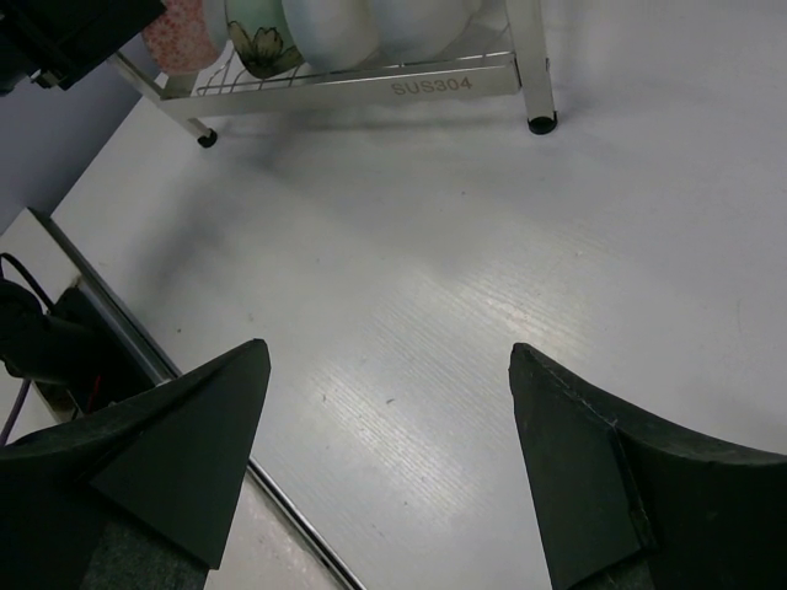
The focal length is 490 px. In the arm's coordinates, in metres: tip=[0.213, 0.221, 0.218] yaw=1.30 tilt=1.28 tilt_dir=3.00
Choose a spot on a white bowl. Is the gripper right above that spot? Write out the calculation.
White bowl: pixel (335, 31)
Going straight down, the gripper lands at: (519, 425)
Gap right in the image ≈ -0.100 m
Gap up in the image ≈ 0.296 m
Image right, in the arm's axes = (cos(yaw), sin(yaw)) = (cos(1.30), sin(1.30)) = (0.267, 0.964)
Image up, in the arm's axes = (-sin(yaw), cos(yaw)) = (-0.964, 0.267)
Move = gap right × image right + gap up × image up = -0.100 × (0.267, 0.964) + 0.296 × (-0.964, 0.267) = (-0.312, -0.017) m
Target = tip + move = (0.213, 0.221) + (-0.312, -0.017) = (-0.099, 0.204) m
Length of the move = √((-0.312)² + (-0.017)²) = 0.312 m
Lined up (within 0.02 m)? 0.312 ≥ 0.02, so no
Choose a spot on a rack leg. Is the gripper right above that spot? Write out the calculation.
Rack leg: pixel (539, 92)
Going straight down, the gripper lands at: (519, 425)
Gap right in the image ≈ 0.042 m
Gap up in the image ≈ 0.236 m
Image right, in the arm's axes = (cos(yaw), sin(yaw)) = (cos(1.30), sin(1.30)) = (0.267, 0.964)
Image up, in the arm's axes = (-sin(yaw), cos(yaw)) = (-0.964, 0.267)
Move = gap right × image right + gap up × image up = 0.042 × (0.267, 0.964) + 0.236 × (-0.964, 0.267) = (-0.216, 0.104) m
Target = tip + move = (0.213, 0.221) + (-0.216, 0.104) = (-0.003, 0.325) m
Length of the move = √((-0.216)² + 0.104²) = 0.240 m
Lined up (within 0.02 m)? 0.240 ≥ 0.02, so no
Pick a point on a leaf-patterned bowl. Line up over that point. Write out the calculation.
Leaf-patterned bowl: pixel (261, 36)
Going straight down, the gripper lands at: (519, 425)
Gap right in the image ≈ -0.170 m
Gap up in the image ≈ 0.316 m
Image right, in the arm's axes = (cos(yaw), sin(yaw)) = (cos(1.30), sin(1.30)) = (0.267, 0.964)
Image up, in the arm's axes = (-sin(yaw), cos(yaw)) = (-0.964, 0.267)
Move = gap right × image right + gap up × image up = -0.170 × (0.267, 0.964) + 0.316 × (-0.964, 0.267) = (-0.350, -0.080) m
Target = tip + move = (0.213, 0.221) + (-0.350, -0.080) = (-0.137, 0.141) m
Length of the move = √((-0.350)² + (-0.080)²) = 0.359 m
Lined up before moving (within 0.02 m)? 0.359 ≥ 0.02, so no
